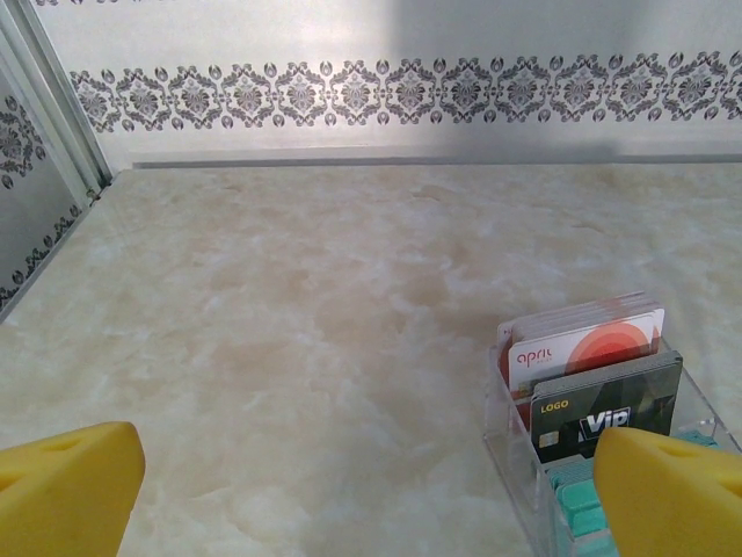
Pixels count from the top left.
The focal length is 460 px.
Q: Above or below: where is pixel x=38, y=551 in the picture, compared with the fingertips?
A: below
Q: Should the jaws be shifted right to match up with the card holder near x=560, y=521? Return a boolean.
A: true
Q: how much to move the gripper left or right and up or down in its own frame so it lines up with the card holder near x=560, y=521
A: right: 9.1 cm, then down: 12.2 cm
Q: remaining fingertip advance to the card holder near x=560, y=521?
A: 7.2 cm
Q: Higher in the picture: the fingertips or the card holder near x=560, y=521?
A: the fingertips
